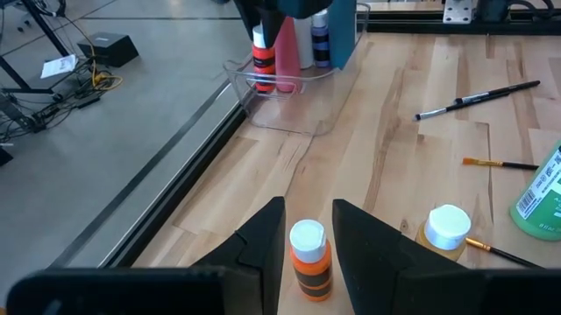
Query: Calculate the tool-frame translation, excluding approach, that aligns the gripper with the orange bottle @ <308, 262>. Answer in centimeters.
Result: right: 0.9 cm, then down: 9.3 cm
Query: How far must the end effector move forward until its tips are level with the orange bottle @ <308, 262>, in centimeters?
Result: 8.1 cm
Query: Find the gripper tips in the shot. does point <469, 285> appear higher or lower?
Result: lower
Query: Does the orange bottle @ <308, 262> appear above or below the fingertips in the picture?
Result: below
